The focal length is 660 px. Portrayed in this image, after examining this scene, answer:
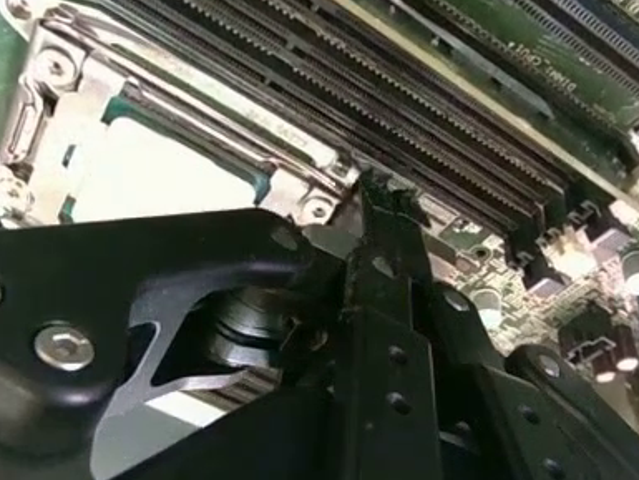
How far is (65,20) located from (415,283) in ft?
0.309

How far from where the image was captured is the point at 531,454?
0.081 metres

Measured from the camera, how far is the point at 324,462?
7.4 centimetres

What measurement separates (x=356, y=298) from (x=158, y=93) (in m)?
0.075

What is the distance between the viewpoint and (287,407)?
0.082 metres

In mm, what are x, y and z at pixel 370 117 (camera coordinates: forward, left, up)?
(152, -12, 28)

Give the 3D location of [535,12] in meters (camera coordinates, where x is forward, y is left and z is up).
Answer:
(0.122, -0.040, 0.042)

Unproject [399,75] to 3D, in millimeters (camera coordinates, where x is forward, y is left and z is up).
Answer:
(141, -17, 35)

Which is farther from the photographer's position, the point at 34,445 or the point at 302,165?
the point at 302,165

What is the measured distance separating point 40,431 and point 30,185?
0.120 metres

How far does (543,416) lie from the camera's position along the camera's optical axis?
9.1cm

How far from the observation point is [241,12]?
137mm

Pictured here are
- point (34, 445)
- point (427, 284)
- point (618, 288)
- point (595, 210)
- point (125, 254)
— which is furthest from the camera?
point (618, 288)

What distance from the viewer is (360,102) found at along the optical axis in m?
0.147

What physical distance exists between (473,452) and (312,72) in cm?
8.8

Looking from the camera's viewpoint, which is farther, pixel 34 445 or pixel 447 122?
pixel 447 122

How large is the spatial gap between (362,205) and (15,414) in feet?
0.303

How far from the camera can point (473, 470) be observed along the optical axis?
3.36 inches

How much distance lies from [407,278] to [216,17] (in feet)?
0.221

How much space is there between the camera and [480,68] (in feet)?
0.424

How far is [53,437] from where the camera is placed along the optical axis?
0.069 m

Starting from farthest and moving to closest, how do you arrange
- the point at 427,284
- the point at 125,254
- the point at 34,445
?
the point at 427,284 > the point at 125,254 > the point at 34,445

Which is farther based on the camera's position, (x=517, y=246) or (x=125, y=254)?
(x=517, y=246)
